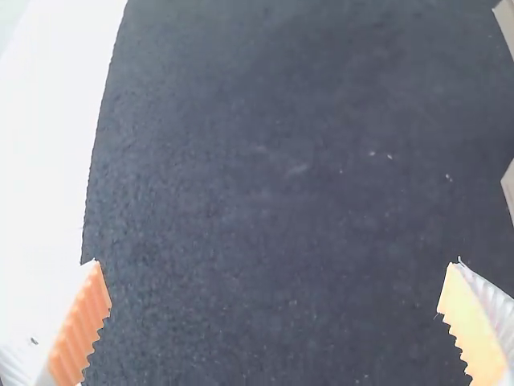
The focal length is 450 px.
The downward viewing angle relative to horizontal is 60 degrees.
